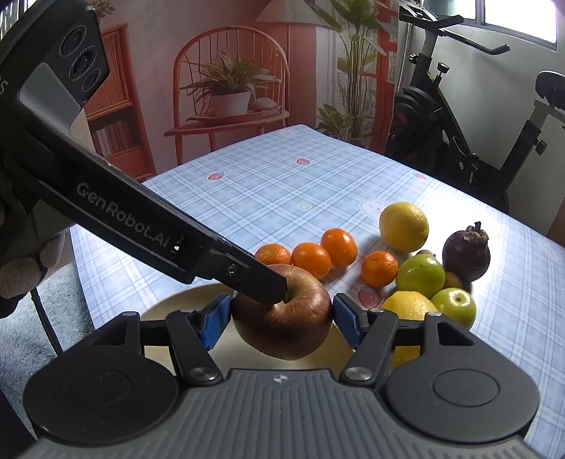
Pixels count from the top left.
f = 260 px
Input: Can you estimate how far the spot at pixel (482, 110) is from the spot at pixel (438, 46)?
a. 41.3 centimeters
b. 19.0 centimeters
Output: a
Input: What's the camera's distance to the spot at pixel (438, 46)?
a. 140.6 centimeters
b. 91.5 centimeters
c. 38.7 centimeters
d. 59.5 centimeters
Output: b
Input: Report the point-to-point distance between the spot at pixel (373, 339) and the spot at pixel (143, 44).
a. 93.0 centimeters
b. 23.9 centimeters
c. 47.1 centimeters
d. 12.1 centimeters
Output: a
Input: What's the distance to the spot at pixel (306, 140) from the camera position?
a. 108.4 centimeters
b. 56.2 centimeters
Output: b
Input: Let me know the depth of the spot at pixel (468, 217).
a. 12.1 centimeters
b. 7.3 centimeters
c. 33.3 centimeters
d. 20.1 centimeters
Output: c
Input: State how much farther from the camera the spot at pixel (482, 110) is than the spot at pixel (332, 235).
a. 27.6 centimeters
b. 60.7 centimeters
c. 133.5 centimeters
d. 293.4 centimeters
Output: b
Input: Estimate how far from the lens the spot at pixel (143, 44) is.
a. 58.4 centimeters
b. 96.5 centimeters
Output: a
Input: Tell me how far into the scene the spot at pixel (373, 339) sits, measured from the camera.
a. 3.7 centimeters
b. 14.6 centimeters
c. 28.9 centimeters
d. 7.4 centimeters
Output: d
